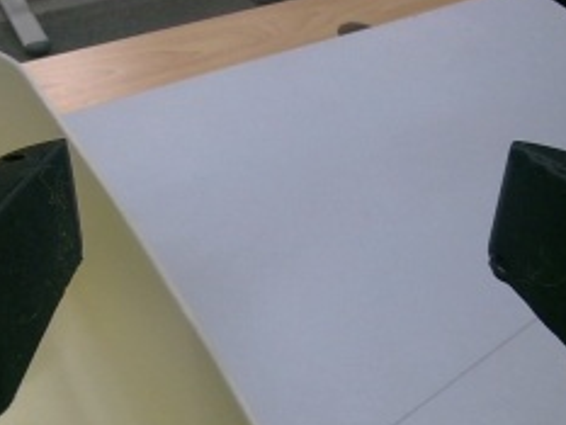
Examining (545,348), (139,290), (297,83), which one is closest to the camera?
(139,290)

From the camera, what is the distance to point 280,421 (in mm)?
264

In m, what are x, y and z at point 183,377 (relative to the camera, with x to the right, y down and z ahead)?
(-0.030, 0.050, 0.156)

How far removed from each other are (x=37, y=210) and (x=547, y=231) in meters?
0.083

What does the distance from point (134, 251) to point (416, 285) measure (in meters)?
0.227

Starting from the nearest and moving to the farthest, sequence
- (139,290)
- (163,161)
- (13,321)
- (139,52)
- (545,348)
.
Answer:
(13,321) → (139,290) → (545,348) → (163,161) → (139,52)

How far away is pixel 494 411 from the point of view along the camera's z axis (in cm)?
29.3

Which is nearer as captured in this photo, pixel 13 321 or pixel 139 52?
pixel 13 321

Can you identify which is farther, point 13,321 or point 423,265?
point 423,265

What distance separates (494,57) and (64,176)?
1.746 ft

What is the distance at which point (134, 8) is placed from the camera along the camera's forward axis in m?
1.681

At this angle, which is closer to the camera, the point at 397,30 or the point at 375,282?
the point at 375,282

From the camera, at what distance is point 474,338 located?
0.321 metres

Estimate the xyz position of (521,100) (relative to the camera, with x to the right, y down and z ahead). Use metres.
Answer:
(0.218, -0.103, 0.497)

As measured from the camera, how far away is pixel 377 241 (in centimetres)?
35.4

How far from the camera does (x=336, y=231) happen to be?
35.3 centimetres

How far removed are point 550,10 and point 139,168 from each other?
20.92 inches

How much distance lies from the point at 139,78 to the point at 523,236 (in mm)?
416

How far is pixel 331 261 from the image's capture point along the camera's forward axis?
337 mm

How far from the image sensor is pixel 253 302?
1.006 ft

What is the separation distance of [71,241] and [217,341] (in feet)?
0.668

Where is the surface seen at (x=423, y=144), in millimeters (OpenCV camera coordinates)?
(112, -54, 429)

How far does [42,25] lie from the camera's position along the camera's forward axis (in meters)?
1.530
